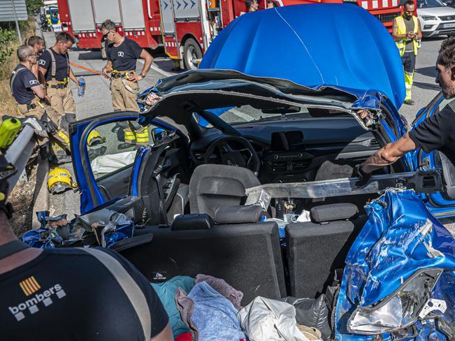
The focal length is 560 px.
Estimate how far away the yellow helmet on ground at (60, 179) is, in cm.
564.8
